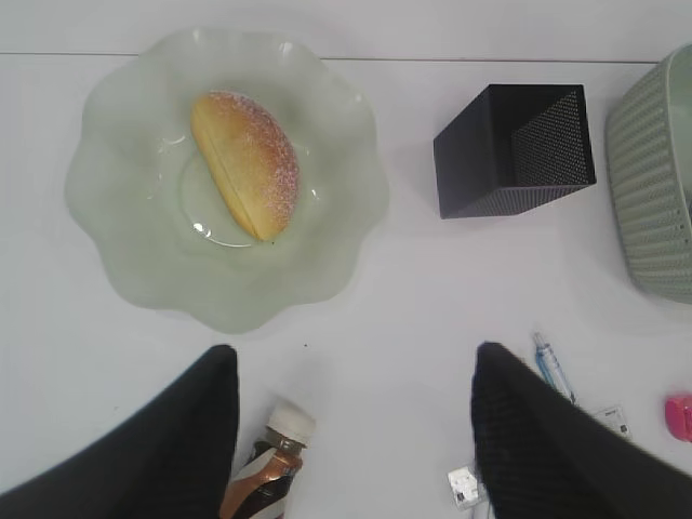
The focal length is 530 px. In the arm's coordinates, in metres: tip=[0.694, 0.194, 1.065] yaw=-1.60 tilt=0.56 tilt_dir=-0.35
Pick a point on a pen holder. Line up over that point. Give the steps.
Pen holder: pixel (513, 154)
Spot straight below the gripper: (274, 342)
Error right in the picture ~ 0.199 m
Error up in the picture ~ 0.162 m
Picture right, in the arm's axes = (cos(yaw), sin(yaw)) = (cos(-1.60), sin(-1.60)) = (-0.029, -1.000)
Picture up, in the arm's axes = (-sin(yaw), cos(yaw)) = (1.000, -0.029)
Move = error right * picture right + error up * picture up = 0.199 * (-0.029, -1.000) + 0.162 * (1.000, -0.029) = (0.156, -0.204) m
Target = tip + move = (0.694, 0.194) + (0.156, -0.204) = (0.850, -0.010) m
Distance to move = sqrt(0.156**2 + (-0.204)**2) = 0.257 m
Lined up to begin with (within 0.02 m)? 0.257 >= 0.02, so no
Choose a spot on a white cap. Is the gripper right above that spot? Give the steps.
White cap: pixel (289, 421)
Spot straight below the gripper: (274, 342)
Error right in the picture ~ 0.010 m
Error up in the picture ~ -0.053 m
Picture right, in the arm's axes = (cos(yaw), sin(yaw)) = (cos(-1.60), sin(-1.60)) = (-0.029, -1.000)
Picture up, in the arm's axes = (-sin(yaw), cos(yaw)) = (1.000, -0.029)
Move = error right * picture right + error up * picture up = 0.010 * (-0.029, -1.000) + (-0.053) * (1.000, -0.029) = (-0.053, -0.008) m
Target = tip + move = (0.694, 0.194) + (-0.053, -0.008) = (0.641, 0.186) m
Distance to move = sqrt((-0.053)**2 + (-0.008)**2) = 0.054 m
Lined up (within 0.02 m)? 0.054 >= 0.02, so no
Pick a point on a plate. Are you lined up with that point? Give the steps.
Plate: pixel (143, 195)
Spot straight below the gripper: (274, 342)
Error right in the picture ~ -0.101 m
Error up in the picture ~ 0.108 m
Picture right, in the arm's axes = (cos(yaw), sin(yaw)) = (cos(-1.60), sin(-1.60)) = (-0.029, -1.000)
Picture up, in the arm's axes = (-sin(yaw), cos(yaw)) = (1.000, -0.029)
Move = error right * picture right + error up * picture up = -0.101 * (-0.029, -1.000) + 0.108 * (1.000, -0.029) = (0.111, 0.098) m
Target = tip + move = (0.694, 0.194) + (0.111, 0.098) = (0.805, 0.292) m
Distance to move = sqrt(0.111**2 + 0.098**2) = 0.148 m
Lined up (within 0.02 m)? 0.148 >= 0.02, so no
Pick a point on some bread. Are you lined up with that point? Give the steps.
Bread: pixel (249, 154)
Spot straight below the gripper: (274, 342)
Error right in the picture ~ -0.026 m
Error up in the picture ~ 0.129 m
Picture right, in the arm's axes = (cos(yaw), sin(yaw)) = (cos(-1.60), sin(-1.60)) = (-0.029, -1.000)
Picture up, in the arm's axes = (-sin(yaw), cos(yaw)) = (1.000, -0.029)
Move = error right * picture right + error up * picture up = -0.026 * (-0.029, -1.000) + 0.129 * (1.000, -0.029) = (0.130, 0.022) m
Target = tip + move = (0.694, 0.194) + (0.130, 0.022) = (0.824, 0.216) m
Distance to move = sqrt(0.130**2 + 0.022**2) = 0.132 m
Lined up (within 0.02 m)? 0.132 >= 0.02, so no
